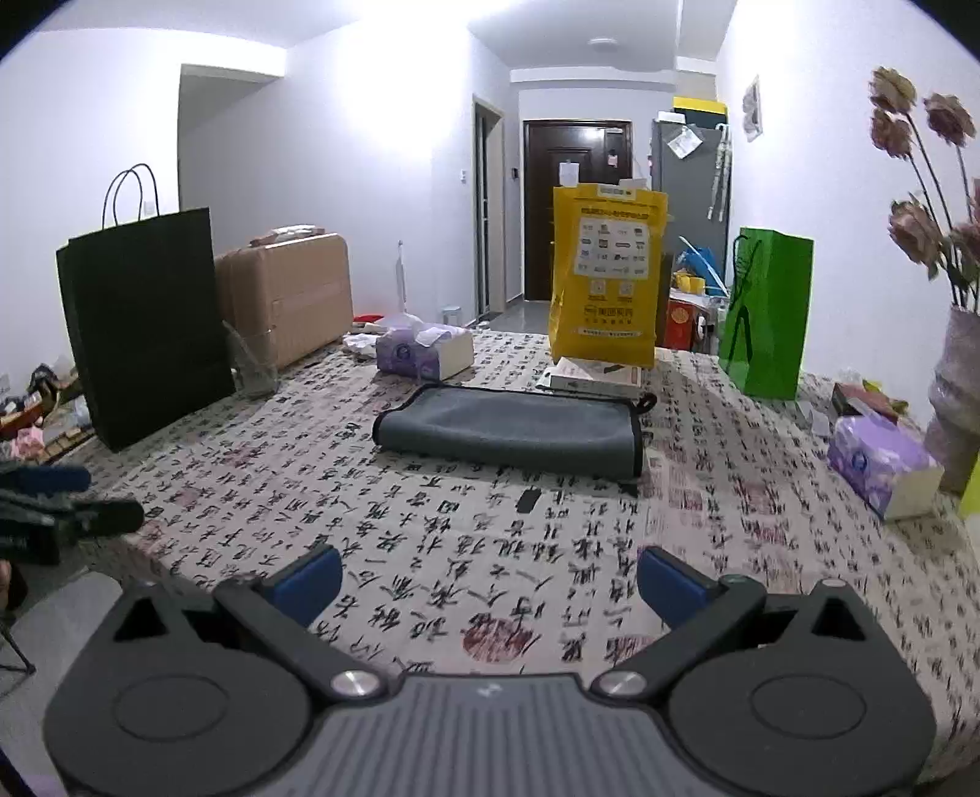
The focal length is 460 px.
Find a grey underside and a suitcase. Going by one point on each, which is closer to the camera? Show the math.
Grey underside: at (515, 430), depth ≈ 50.7 cm
Suitcase: at (291, 289), depth ≈ 73.6 cm
Depths: 50.7 < 73.6
Closer: grey underside
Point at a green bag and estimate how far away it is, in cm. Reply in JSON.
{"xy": [760, 352], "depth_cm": 62.1}
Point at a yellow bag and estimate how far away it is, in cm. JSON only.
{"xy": [607, 228], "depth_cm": 62.4}
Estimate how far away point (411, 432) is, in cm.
49.2
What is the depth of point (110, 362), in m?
0.470
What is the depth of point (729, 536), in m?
0.363
